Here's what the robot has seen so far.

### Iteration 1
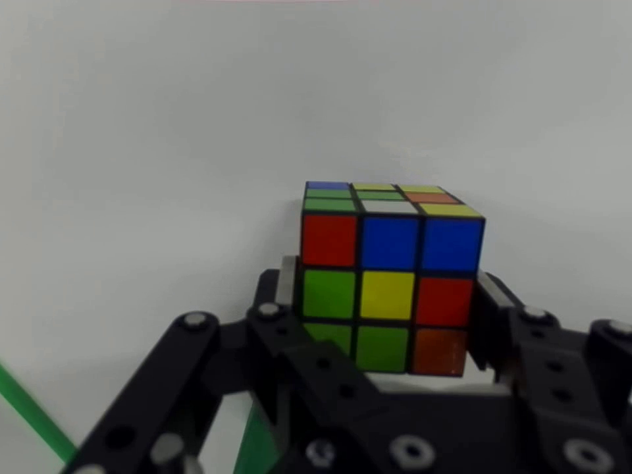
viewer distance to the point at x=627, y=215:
0.20 m
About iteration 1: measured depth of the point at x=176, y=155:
0.20 m
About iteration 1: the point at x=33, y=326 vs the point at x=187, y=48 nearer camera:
The point at x=187, y=48

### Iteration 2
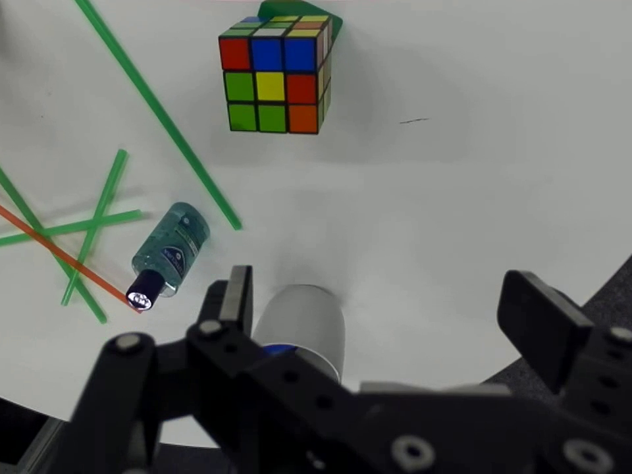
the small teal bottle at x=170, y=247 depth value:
0.39 m
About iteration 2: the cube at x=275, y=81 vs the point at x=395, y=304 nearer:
The cube at x=275, y=81
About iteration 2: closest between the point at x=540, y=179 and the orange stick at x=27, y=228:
The point at x=540, y=179
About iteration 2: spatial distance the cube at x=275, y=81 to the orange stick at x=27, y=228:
0.37 m
